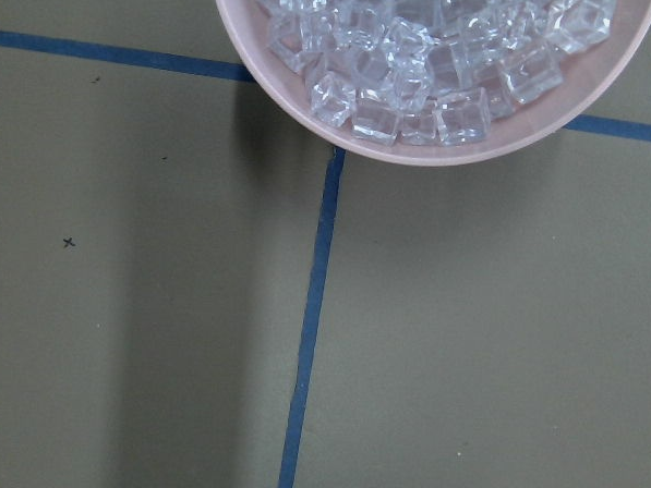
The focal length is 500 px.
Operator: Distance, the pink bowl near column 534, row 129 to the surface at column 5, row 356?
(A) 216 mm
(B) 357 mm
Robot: (B)
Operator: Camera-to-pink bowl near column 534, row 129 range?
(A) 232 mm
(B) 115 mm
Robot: (A)
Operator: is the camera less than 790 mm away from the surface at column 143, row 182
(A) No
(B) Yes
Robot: (B)
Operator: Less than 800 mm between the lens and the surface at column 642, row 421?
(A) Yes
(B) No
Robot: (A)
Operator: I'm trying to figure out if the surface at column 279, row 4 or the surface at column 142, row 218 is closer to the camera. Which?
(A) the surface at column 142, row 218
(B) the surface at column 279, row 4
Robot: (B)
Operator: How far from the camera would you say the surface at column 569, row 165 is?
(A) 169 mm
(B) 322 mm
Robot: (B)
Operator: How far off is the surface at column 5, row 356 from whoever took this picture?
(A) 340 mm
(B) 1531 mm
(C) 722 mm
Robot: (A)
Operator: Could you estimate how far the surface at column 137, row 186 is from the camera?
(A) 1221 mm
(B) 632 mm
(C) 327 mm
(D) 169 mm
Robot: (C)
